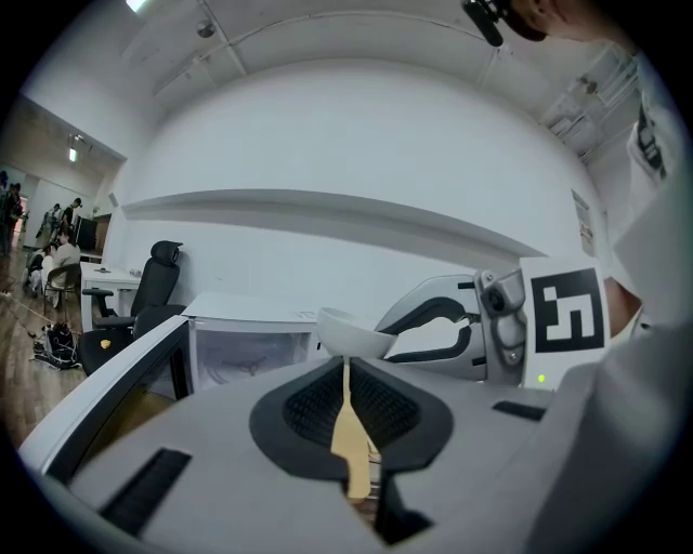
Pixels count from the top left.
the spot at pixel column 486, row 360 z-depth (centimetres)	10.0
the bowl at column 352, row 333 z-depth (centimetres)	15.1
the spot at pixel column 244, row 182 z-depth (centimetres)	71.1
the spot at pixel column 310, row 237 z-depth (centimetres)	83.5
the spot at pixel column 436, row 275 z-depth (centimetres)	78.6
the spot at pixel column 239, row 146 z-depth (centimetres)	73.4
the spot at pixel column 419, row 333 depth estimate (centimetres)	77.1
